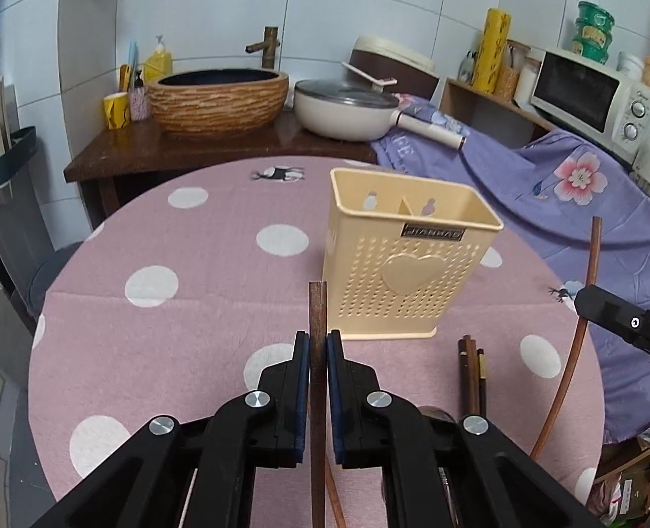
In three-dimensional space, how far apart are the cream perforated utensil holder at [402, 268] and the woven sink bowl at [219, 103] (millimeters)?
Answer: 579 millimeters
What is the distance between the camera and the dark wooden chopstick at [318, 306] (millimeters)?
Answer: 124 millimeters
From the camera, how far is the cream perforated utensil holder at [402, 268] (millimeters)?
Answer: 252 millimeters
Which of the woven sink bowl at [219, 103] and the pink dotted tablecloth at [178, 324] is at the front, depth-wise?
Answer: The pink dotted tablecloth
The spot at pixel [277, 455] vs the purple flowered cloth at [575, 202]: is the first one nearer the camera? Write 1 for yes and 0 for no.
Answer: 1
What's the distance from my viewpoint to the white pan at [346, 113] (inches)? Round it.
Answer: 27 inches
